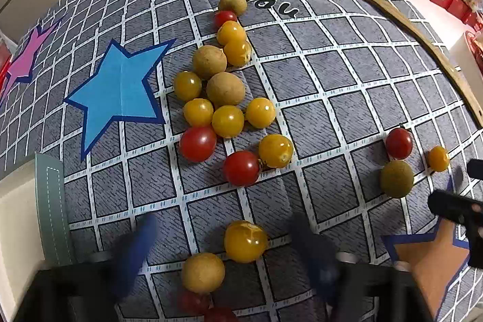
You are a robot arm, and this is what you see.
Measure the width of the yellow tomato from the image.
Maybe 1.0 in.

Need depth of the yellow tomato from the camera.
4.2 in from the camera.

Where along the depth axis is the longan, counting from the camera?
The longan sits about 4.2 in away.

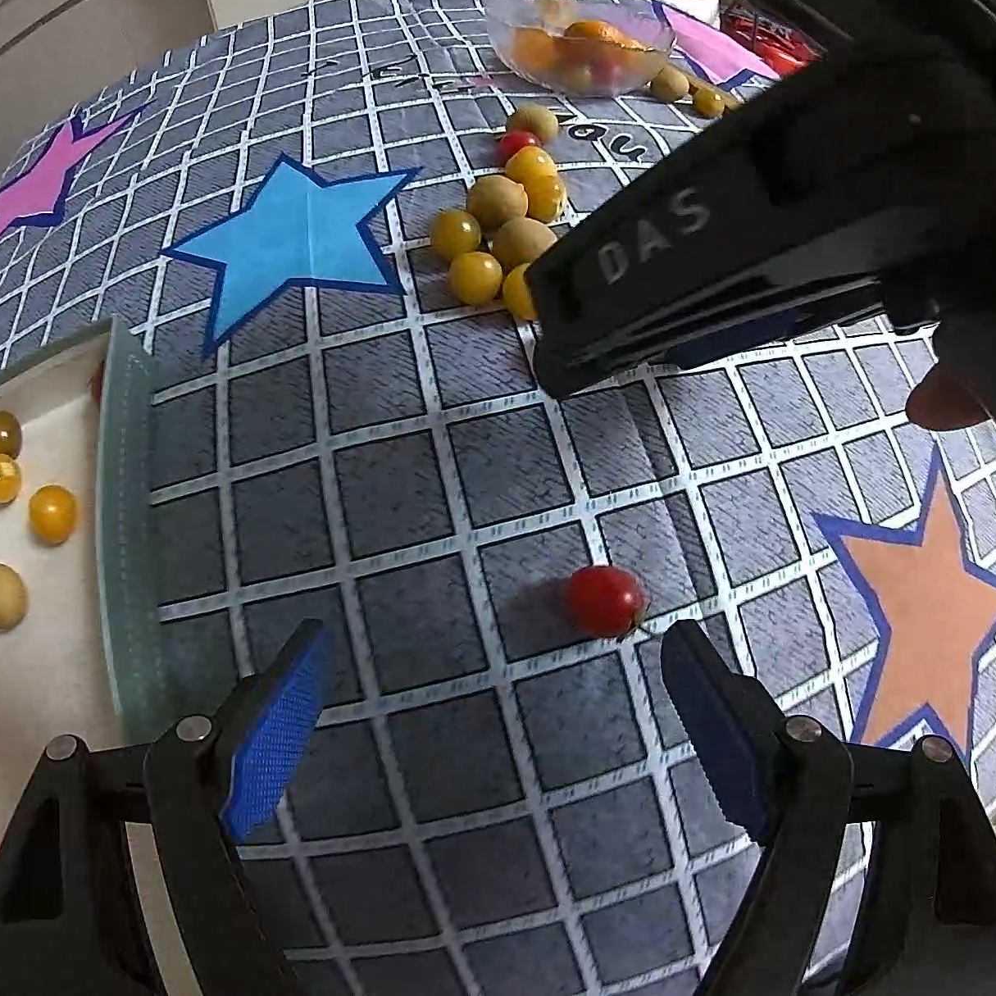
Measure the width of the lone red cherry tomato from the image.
Maybe 0.9 in.

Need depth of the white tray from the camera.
5.3 in from the camera.

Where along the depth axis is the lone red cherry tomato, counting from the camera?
The lone red cherry tomato sits about 5.4 in away.

